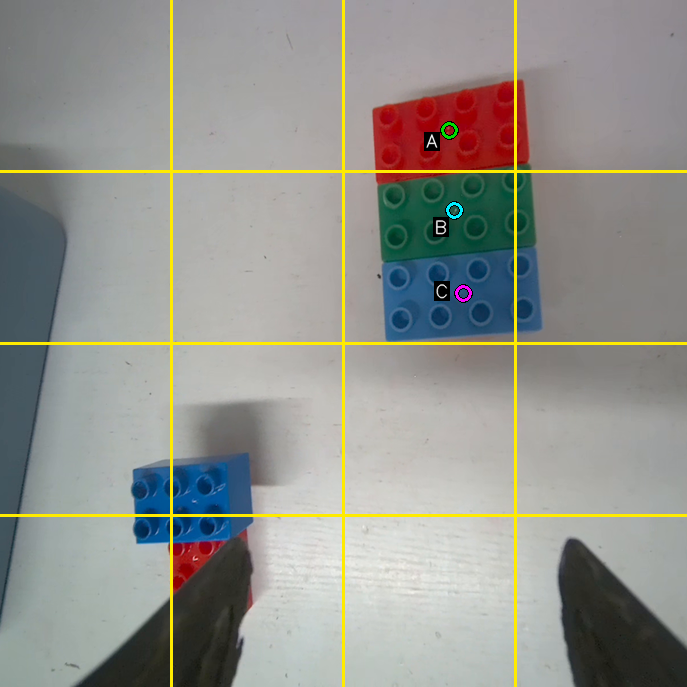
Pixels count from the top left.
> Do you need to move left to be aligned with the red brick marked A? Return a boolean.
False
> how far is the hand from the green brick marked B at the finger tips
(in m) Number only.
0.121
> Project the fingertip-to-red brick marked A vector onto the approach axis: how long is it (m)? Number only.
0.119
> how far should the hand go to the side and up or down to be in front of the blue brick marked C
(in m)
right by 0.027; up by 0.034
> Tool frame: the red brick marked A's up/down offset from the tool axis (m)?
up by 0.089
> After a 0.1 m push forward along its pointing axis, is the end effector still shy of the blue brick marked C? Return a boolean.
False
